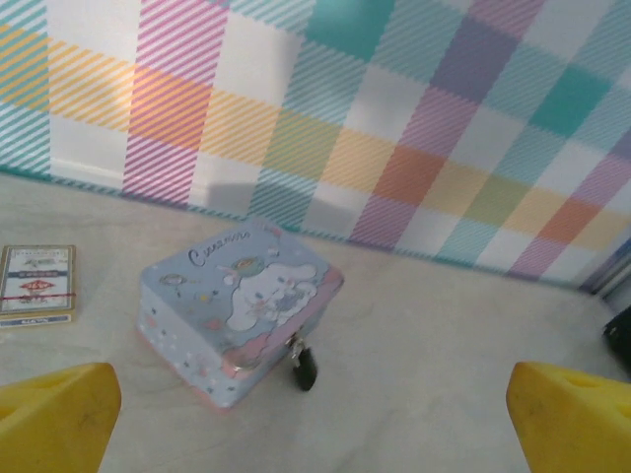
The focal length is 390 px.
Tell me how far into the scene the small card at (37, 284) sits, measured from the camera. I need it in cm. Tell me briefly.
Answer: Somewhere near 34.7 cm.
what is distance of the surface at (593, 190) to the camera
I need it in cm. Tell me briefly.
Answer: Maybe 66.6 cm.
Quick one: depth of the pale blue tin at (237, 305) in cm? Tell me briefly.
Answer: I'd estimate 33.9 cm.
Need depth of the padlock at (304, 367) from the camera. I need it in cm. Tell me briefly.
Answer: 37.6 cm, roughly.
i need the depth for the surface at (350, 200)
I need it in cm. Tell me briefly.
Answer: Somewhere near 59.8 cm.
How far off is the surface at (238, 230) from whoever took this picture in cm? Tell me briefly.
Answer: It's roughly 41.5 cm from the lens.
